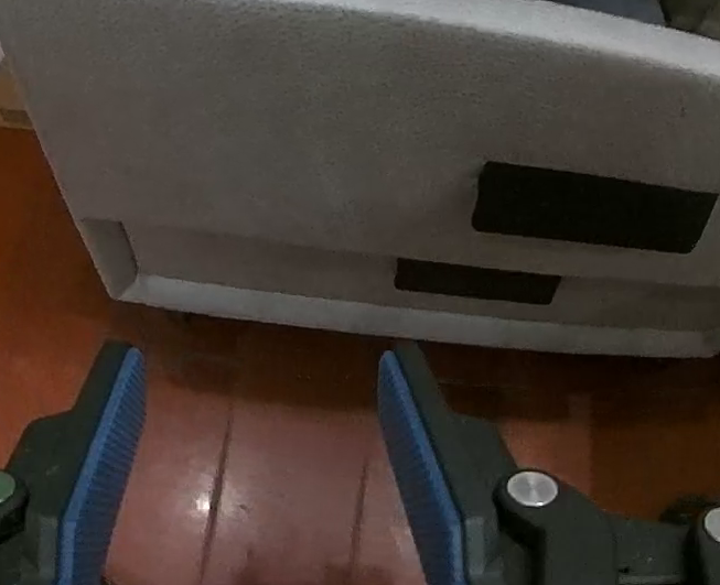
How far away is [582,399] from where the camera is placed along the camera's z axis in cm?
60.3

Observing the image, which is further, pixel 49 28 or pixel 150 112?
pixel 150 112

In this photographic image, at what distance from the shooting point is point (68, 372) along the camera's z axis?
54.5cm

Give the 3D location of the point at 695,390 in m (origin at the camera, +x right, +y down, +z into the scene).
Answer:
(0.340, 0.110, 0.624)

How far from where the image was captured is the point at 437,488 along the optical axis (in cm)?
8.5

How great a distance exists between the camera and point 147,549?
0.485 metres

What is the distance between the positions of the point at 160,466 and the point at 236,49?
0.403 meters

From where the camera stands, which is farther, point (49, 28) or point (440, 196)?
point (440, 196)

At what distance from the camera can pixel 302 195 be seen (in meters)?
0.267

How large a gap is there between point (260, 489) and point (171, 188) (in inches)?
12.61

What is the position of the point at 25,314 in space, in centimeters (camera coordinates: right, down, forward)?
(-29.6, 2.8, 55.6)

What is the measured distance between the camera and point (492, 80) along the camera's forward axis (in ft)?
0.652

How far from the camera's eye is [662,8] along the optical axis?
0.248m

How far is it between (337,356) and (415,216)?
307 mm

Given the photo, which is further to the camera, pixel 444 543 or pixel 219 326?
pixel 219 326

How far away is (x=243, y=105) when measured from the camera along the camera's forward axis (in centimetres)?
21.6

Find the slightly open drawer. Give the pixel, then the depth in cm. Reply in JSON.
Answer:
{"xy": [382, 122], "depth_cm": 22.1}

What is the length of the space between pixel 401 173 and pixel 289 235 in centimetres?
7.3
